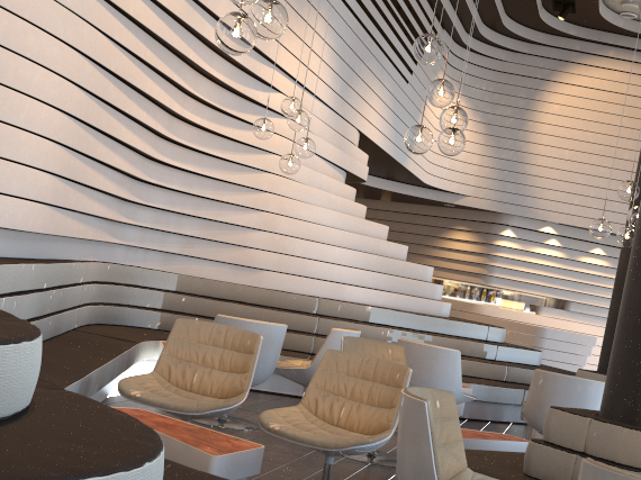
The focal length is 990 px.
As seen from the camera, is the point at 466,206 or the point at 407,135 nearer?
the point at 407,135

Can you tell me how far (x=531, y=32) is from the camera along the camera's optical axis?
54.9ft

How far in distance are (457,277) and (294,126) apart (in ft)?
35.8

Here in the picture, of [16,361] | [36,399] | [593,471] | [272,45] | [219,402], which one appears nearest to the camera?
[16,361]

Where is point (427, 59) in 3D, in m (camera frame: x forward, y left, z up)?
(5.45, -0.58, 0.98)

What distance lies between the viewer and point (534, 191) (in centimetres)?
1692

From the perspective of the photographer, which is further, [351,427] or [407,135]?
[407,135]

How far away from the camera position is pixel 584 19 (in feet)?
53.5

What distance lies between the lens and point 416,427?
376 centimetres

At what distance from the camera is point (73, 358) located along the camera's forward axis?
603 centimetres

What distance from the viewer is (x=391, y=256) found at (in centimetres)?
1086

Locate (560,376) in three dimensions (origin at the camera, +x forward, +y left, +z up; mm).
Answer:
(6887, -1692, -957)

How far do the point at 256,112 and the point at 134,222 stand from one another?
1.51 meters

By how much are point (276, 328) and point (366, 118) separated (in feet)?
18.9

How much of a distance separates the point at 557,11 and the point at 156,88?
10.5m

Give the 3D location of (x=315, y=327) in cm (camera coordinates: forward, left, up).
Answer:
(947, 5, -84)

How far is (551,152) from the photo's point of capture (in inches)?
666

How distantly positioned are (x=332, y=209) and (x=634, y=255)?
19.1 ft

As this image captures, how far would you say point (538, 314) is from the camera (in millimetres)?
17968

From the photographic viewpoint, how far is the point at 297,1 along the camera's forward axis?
9.10m

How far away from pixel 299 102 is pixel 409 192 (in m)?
9.34

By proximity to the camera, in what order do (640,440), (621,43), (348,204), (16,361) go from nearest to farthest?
1. (16,361)
2. (640,440)
3. (348,204)
4. (621,43)

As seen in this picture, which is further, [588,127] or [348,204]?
[588,127]
